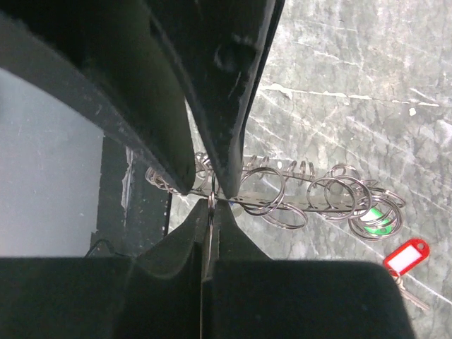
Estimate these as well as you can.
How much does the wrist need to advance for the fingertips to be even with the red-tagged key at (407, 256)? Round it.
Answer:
5 cm.
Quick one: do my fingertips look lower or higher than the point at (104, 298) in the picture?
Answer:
Higher.
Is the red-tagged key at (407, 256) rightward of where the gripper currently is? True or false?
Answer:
true
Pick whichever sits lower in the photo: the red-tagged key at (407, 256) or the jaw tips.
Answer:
The red-tagged key at (407, 256).
